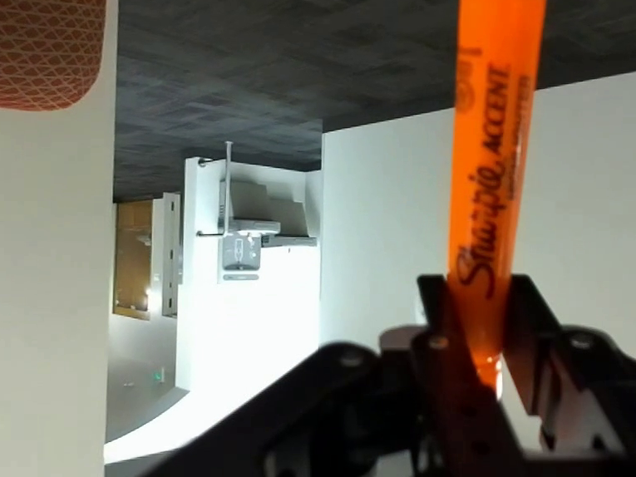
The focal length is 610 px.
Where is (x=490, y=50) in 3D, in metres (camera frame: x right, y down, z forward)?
(0.037, -0.040, 0.129)

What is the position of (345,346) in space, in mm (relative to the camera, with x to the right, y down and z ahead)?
(6, 22, 121)

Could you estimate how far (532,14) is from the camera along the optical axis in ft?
0.411

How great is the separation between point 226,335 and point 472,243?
5.509 m

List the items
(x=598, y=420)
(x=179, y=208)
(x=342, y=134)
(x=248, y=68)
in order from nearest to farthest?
1. (x=598, y=420)
2. (x=248, y=68)
3. (x=342, y=134)
4. (x=179, y=208)

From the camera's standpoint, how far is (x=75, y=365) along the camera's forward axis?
934mm

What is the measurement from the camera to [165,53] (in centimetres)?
314.8

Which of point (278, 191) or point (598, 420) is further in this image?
point (278, 191)

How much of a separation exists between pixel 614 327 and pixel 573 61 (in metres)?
1.335

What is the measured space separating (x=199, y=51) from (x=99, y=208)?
91.93 inches

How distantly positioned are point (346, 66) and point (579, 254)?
5.148 feet

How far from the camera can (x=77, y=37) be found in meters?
0.750

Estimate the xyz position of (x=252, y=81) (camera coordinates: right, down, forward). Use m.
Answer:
(-0.370, -0.896, 3.540)

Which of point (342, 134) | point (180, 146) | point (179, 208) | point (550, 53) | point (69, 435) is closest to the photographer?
point (69, 435)

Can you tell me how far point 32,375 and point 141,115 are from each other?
3.683 metres

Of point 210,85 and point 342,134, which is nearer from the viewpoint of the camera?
point 210,85

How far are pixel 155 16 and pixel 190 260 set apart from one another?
3100 millimetres

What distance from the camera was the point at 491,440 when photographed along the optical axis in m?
0.088

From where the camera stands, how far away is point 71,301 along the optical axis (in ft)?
3.053

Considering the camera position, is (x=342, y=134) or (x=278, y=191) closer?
(x=342, y=134)

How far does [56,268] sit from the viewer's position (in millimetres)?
918

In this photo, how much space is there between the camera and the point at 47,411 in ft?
2.989

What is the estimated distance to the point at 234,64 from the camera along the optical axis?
3272 millimetres
